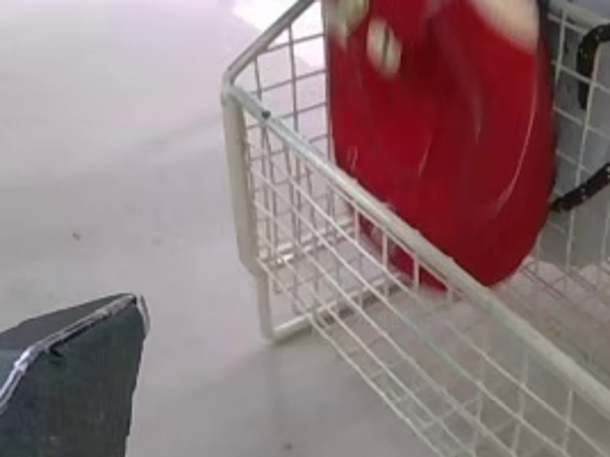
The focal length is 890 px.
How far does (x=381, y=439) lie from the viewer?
29.9cm

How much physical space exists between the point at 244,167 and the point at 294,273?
6.5 centimetres

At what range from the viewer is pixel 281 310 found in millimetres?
348

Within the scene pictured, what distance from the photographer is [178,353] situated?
0.334 metres

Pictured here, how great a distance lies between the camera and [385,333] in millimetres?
324

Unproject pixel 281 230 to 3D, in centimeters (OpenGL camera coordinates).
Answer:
(-0.9, -0.1, -35.7)

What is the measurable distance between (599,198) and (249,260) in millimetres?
129

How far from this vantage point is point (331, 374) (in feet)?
1.062

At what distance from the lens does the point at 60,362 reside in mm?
82

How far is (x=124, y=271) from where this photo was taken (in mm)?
370

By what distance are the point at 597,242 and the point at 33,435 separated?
0.236 metres

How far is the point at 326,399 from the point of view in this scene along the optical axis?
1.030 feet

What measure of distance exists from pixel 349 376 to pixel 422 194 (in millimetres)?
110

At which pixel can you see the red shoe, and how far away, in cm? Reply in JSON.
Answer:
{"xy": [424, 14], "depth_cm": 19.7}

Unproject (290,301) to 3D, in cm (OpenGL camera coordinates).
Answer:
(-0.5, -2.8, -35.1)
